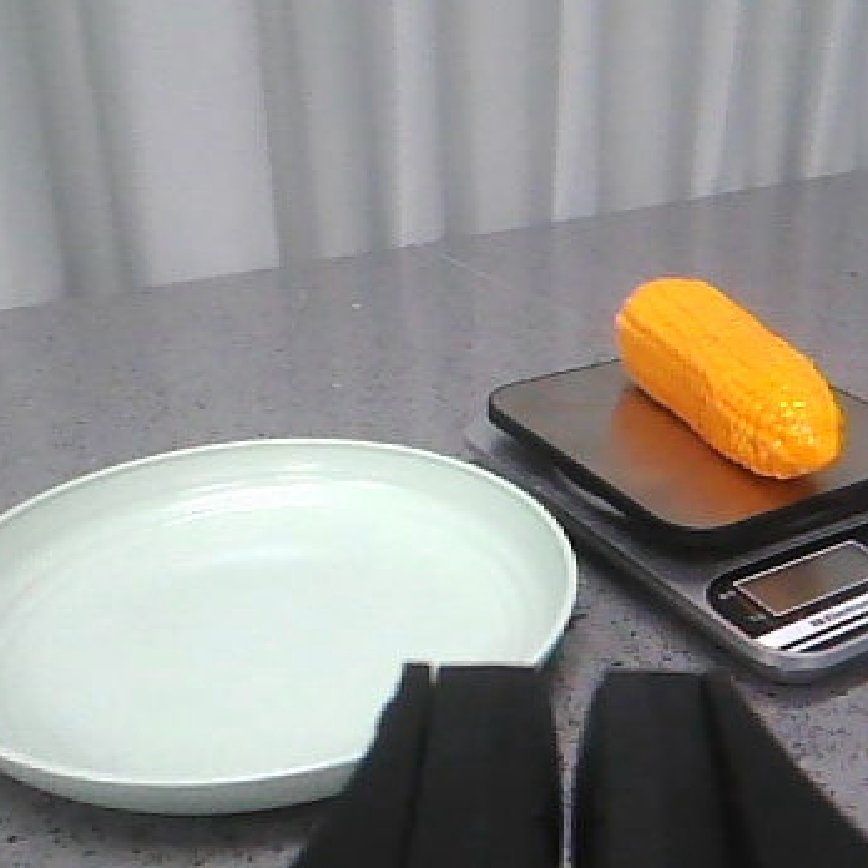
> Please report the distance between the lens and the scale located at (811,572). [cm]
39.9 cm
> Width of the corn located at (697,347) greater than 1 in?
yes
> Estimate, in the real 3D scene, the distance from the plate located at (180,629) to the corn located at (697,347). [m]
0.203 m
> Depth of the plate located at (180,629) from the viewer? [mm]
391 mm
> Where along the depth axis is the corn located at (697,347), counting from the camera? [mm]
447 mm
